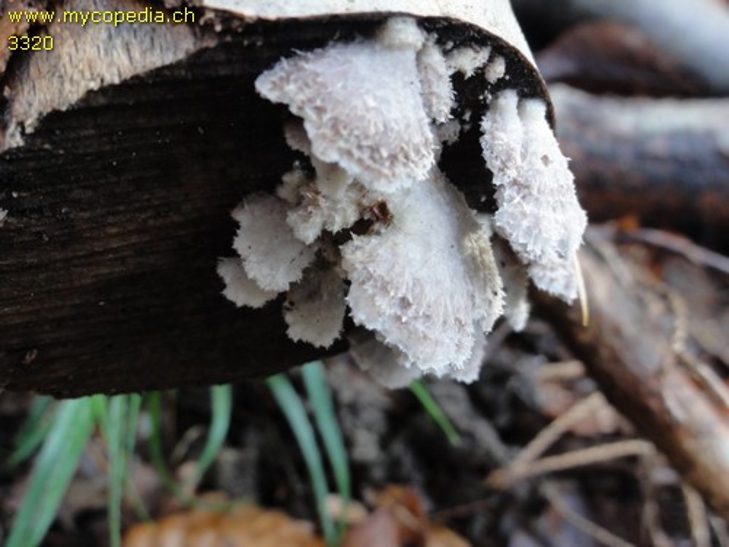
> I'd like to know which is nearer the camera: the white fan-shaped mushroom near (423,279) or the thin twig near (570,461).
It's the white fan-shaped mushroom.
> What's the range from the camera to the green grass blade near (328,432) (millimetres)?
It's about 220mm away.
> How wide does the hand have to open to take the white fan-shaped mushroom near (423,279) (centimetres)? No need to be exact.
It measures about 2cm.
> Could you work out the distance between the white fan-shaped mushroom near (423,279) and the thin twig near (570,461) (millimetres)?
Around 121mm.
